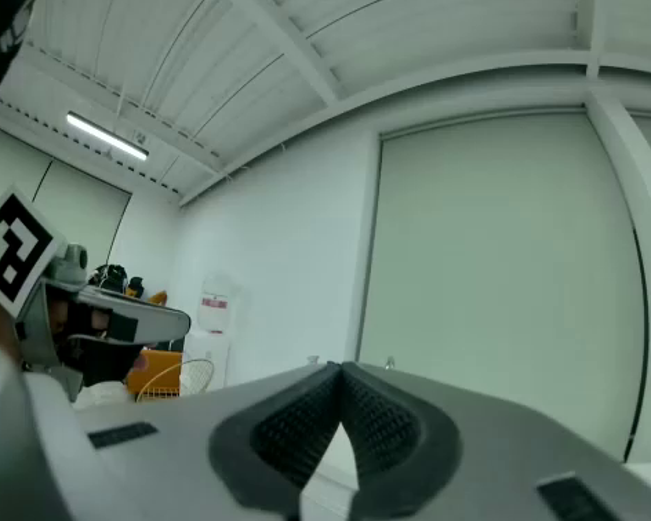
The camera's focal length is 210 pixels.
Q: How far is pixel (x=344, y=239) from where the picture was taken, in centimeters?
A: Around 124cm.
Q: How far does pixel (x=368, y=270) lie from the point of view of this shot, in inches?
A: Around 49in.
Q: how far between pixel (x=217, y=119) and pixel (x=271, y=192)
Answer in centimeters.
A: Around 118cm.
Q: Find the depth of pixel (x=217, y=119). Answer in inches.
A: Around 77in.
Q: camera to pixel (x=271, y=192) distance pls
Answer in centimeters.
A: Around 193cm.
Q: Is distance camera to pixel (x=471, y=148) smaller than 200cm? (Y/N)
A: Y.
